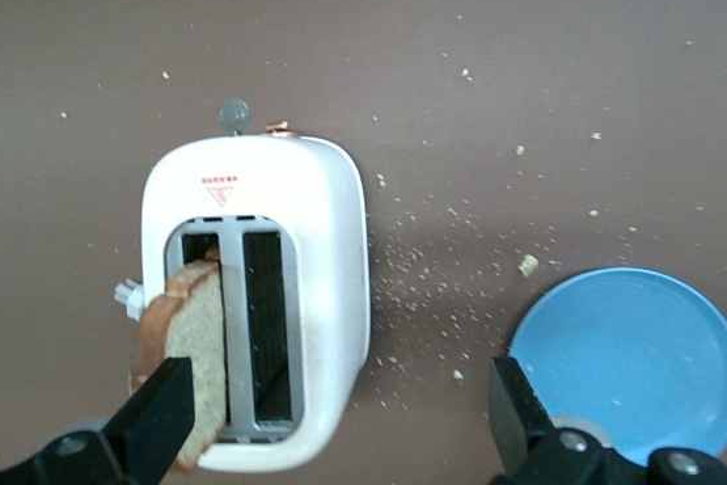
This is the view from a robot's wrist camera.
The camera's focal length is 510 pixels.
Input: Which side should I shove the blue plate located at (622, 350) from, right or left, so it slides out of the frame across the closer side edge?
[a] right [b] left
Output: [b]
Input: Splitting the image down the middle and listing items per half, on which half's list, left or right, does the blue plate located at (622, 350) appear?
[a] right [b] left
Output: [a]
